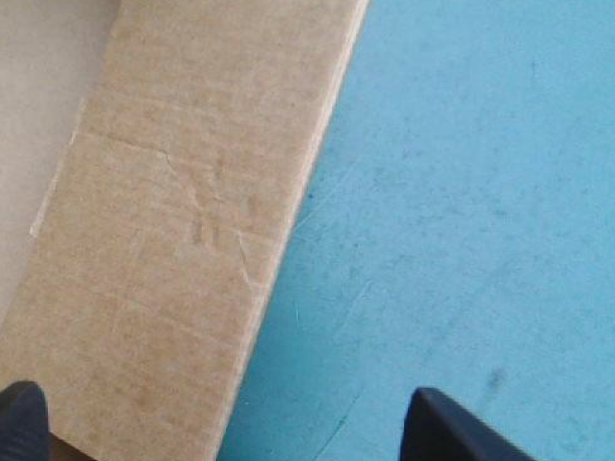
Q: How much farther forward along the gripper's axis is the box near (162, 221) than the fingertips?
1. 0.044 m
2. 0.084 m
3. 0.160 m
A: 2
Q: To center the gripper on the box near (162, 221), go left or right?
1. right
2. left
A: 2
